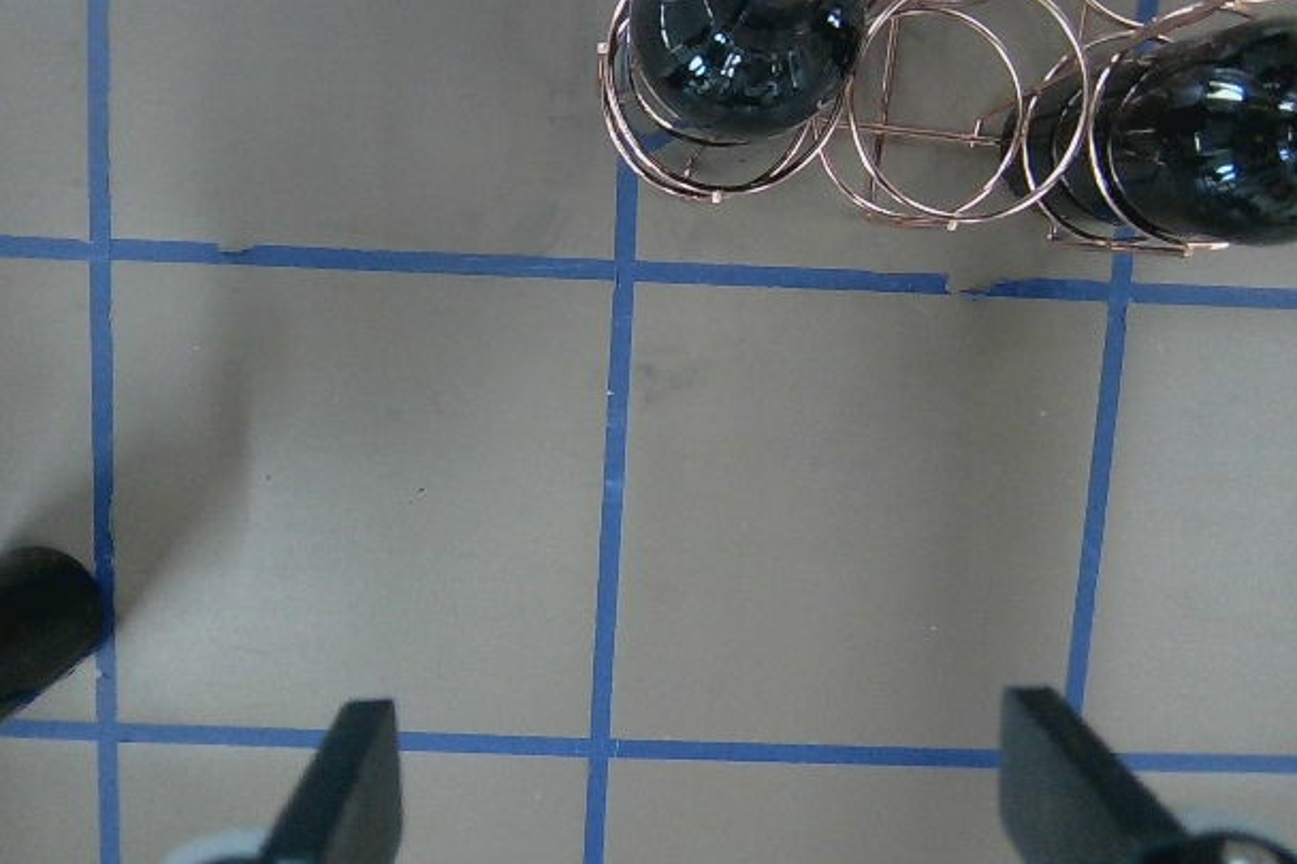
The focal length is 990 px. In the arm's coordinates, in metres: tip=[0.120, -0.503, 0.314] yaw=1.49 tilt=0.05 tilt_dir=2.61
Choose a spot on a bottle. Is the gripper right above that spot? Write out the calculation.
Bottle: at (749, 9)
Spot straight below the gripper: (630, 431)
Gap right in the image ≈ 0.028 m
Gap up in the image ≈ 0.141 m
Image right, in the arm's axes = (cos(yaw), sin(yaw)) = (cos(1.49), sin(1.49)) = (0.081, 0.997)
Image up, in the arm's axes = (-sin(yaw), cos(yaw)) = (-0.997, 0.081)
Move = gap right × image right + gap up × image up = 0.028 × (0.081, 0.997) + 0.141 × (-0.997, 0.081) = (-0.138, 0.039) m
New position = tip + move = (0.120, -0.503) + (-0.138, 0.039) = (-0.018, -0.464) m
Length of the move = √((-0.138)² + 0.039²) = 0.143 m
Lined up (within 0.02 m)? 0.143 ≥ 0.02, so no
